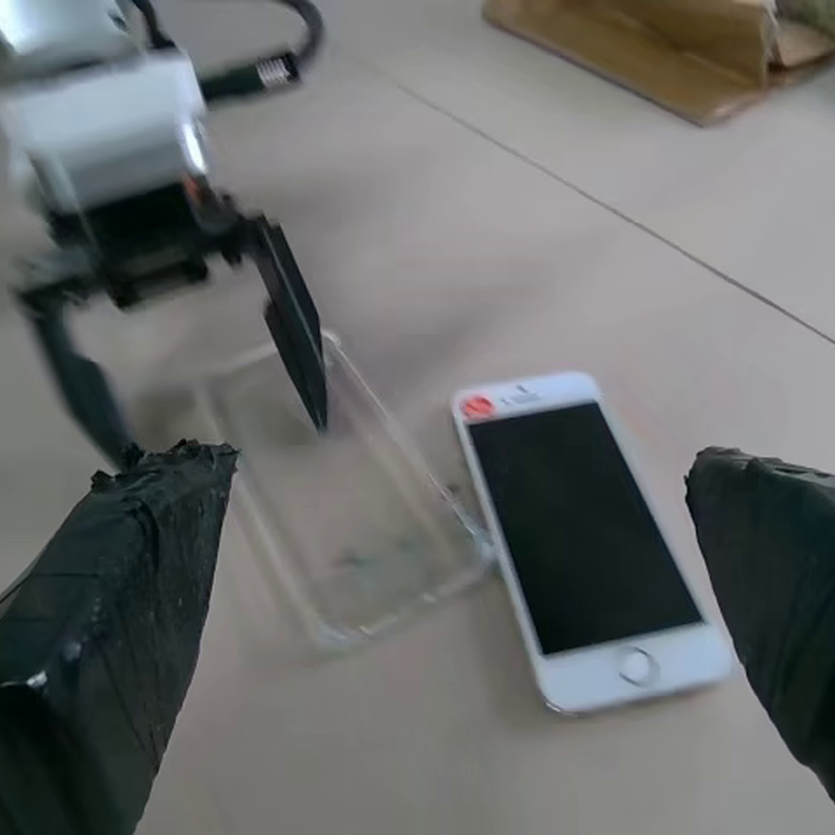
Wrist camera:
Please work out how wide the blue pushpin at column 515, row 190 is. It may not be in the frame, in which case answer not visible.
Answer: not visible
Please report the distance between the lens and the white smartphone at column 587, row 536. It may not be in the frame, in which case answer not visible.
Answer: 21.8 centimeters.
